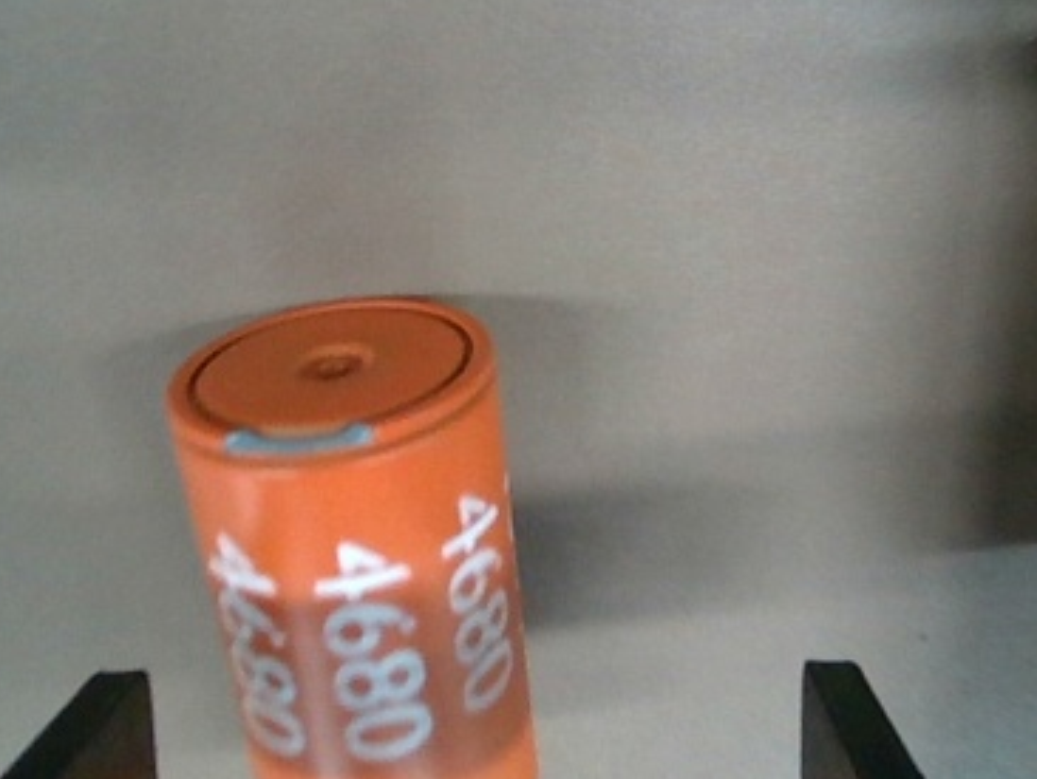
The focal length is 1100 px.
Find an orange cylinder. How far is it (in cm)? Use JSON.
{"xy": [338, 446], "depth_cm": 13.8}
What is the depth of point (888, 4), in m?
0.16
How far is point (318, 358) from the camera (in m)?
0.16
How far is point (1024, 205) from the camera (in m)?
0.18
